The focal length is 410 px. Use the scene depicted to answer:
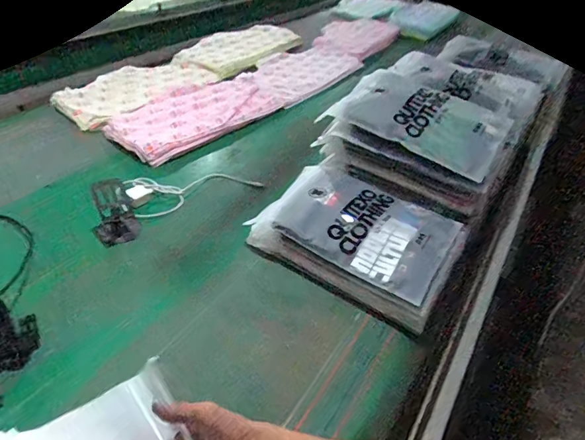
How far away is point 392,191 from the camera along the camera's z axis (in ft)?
2.841

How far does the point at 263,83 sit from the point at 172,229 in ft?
2.197

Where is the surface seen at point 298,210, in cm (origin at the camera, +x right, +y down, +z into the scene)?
(1.1, -1.8, 78.0)

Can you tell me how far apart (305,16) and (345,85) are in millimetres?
1194

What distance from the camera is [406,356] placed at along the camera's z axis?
711mm

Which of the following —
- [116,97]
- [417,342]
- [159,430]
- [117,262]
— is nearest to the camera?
[159,430]

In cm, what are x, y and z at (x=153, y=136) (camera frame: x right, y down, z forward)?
(-34.2, -20.4, 101.8)

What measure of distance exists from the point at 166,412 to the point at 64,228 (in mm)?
533

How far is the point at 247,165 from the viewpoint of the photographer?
1051 mm

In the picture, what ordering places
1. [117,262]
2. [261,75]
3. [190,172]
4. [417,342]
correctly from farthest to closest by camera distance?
[261,75] > [190,172] > [117,262] > [417,342]

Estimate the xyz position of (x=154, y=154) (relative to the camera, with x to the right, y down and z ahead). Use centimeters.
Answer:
(-32.6, -15.4, 97.8)

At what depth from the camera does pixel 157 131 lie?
104.0 centimetres

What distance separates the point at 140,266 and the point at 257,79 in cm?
79.6

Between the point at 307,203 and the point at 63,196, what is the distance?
493 millimetres

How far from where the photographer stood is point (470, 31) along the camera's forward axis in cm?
124.6

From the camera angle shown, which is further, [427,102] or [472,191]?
[427,102]

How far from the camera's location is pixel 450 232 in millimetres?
802

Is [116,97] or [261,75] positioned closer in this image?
[116,97]

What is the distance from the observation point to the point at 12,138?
1.109m

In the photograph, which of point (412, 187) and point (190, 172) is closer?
point (412, 187)

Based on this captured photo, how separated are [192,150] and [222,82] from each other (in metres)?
0.378

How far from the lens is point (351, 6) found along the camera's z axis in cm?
221.5

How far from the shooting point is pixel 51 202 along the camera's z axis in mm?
824
